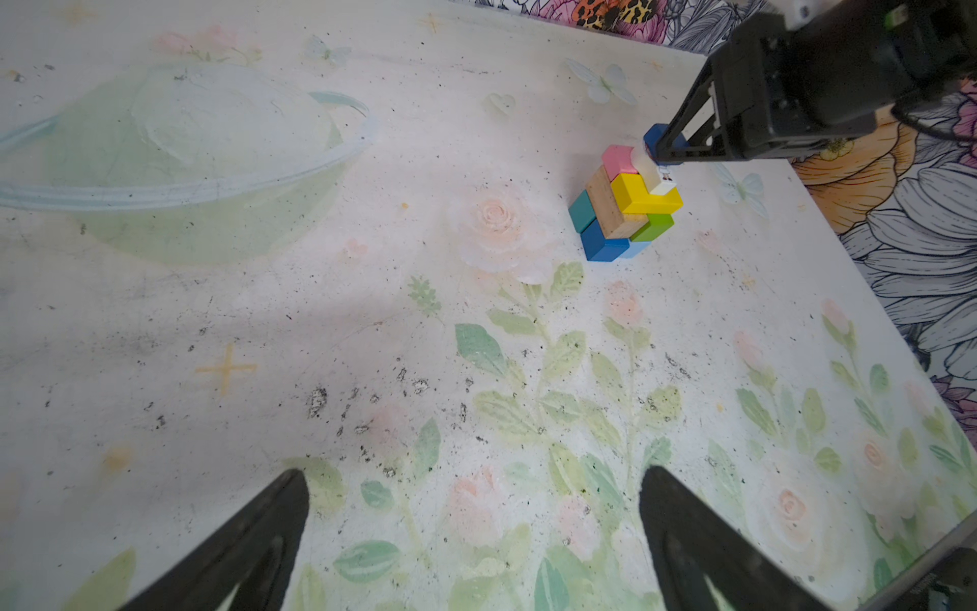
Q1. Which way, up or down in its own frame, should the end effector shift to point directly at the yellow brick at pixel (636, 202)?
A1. up

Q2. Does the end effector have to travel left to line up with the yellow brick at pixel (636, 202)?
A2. no

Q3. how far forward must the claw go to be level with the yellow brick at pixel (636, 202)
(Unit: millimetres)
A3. 232

